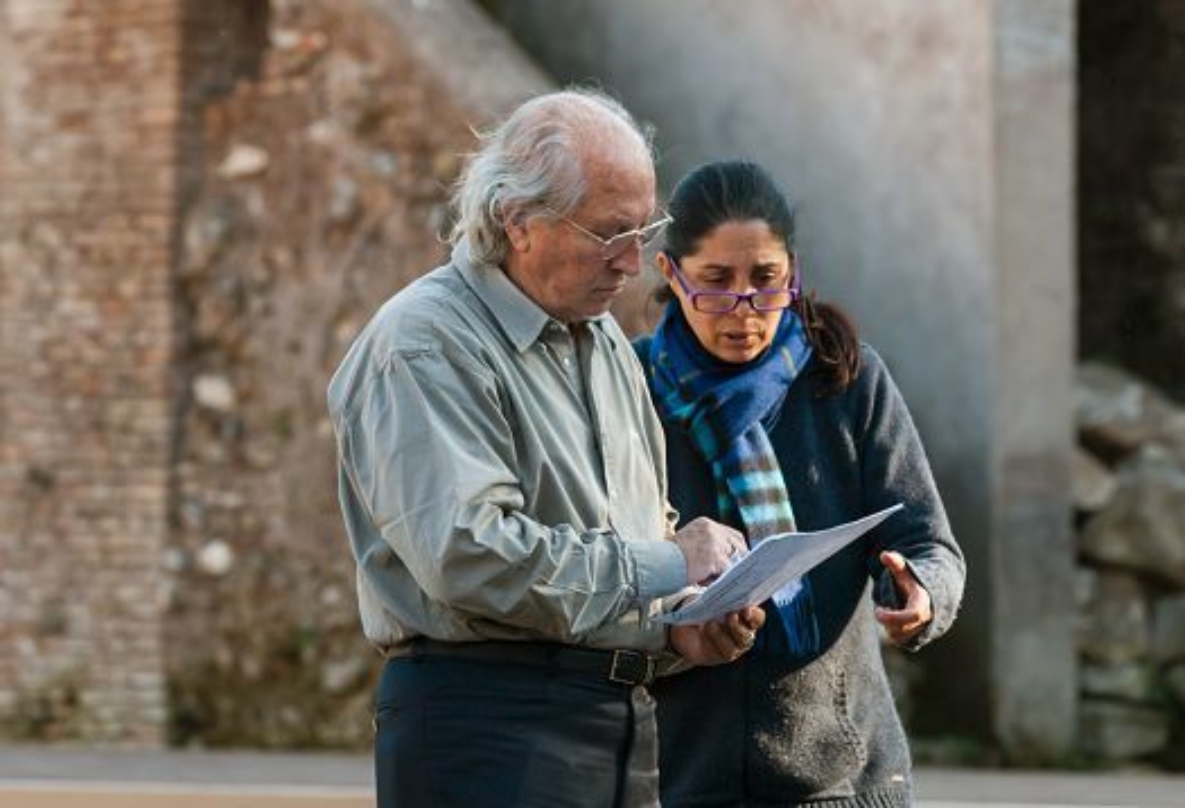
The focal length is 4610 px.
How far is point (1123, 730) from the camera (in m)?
14.616
